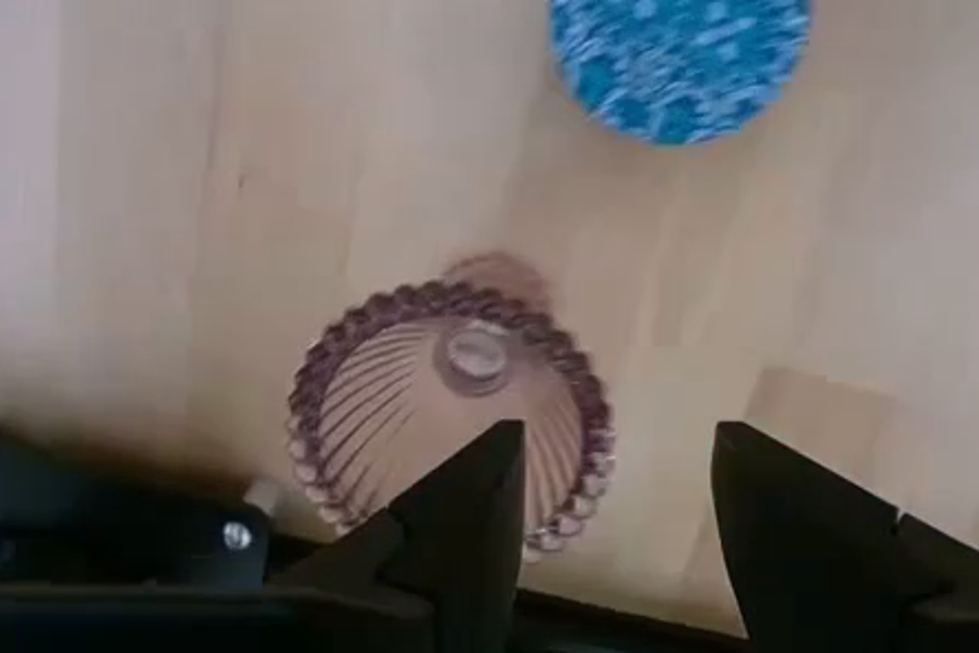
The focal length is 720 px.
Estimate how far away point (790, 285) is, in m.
0.228
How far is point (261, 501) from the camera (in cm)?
25.0
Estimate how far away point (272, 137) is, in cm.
21.3
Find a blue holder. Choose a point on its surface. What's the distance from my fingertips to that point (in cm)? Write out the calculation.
Where the fingertips would meet: pixel (617, 452), depth ≈ 11.0 cm
Blue holder: pixel (680, 23), depth ≈ 16.8 cm
Forward = object depth - fingertip depth = 16.8 - 11.0 = 5.8 cm
Right of the fingertips ≈ 2.0 cm
Down from the fingertips ≈ -9.1 cm
Total distance = √(forward² + right² + down²) = √(5.8² + 2.0² + (-9.1)²) = 11.0 cm
